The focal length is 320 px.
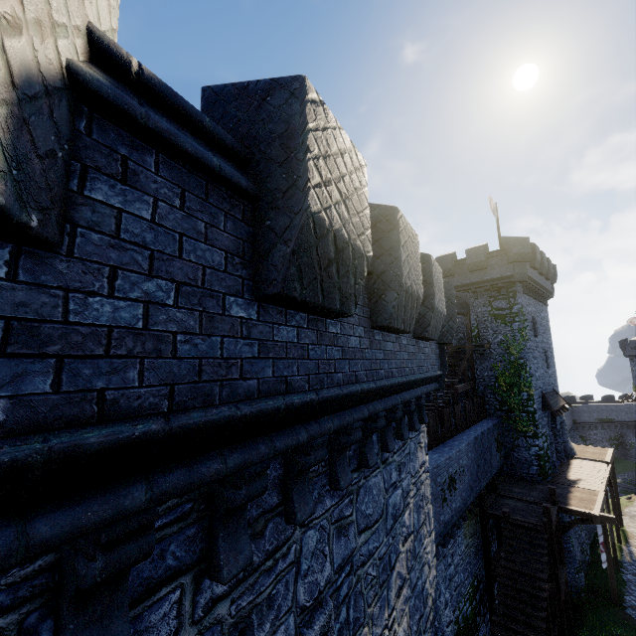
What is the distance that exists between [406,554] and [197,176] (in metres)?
7.81

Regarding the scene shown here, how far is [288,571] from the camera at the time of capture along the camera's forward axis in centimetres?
330

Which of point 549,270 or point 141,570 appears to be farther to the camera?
point 549,270

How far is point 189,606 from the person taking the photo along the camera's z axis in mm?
2312

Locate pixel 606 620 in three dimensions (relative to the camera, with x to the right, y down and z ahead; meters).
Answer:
(15.73, 16.49, 17.33)

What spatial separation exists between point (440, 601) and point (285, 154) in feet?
35.8

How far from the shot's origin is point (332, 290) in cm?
299

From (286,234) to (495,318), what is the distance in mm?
25842

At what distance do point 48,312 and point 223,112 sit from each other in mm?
2493

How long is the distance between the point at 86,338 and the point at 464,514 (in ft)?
61.9

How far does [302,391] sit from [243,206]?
1701mm

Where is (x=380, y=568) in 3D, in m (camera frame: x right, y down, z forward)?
(1.04, 4.21, 5.33)

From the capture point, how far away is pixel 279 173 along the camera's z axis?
2518mm

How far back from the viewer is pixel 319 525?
153 inches

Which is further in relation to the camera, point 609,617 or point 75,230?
point 609,617

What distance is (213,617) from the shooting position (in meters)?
2.47

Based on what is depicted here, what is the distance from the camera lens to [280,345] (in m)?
2.77

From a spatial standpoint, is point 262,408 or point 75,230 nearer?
point 75,230

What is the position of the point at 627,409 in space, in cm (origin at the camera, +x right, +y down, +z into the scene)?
(4794, 1424, 4925)

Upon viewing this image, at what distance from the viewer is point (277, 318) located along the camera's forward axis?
109 inches

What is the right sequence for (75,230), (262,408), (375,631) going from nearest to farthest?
1. (75,230)
2. (262,408)
3. (375,631)

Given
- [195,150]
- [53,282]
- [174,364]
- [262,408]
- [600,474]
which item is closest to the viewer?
[53,282]

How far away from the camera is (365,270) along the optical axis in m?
3.45
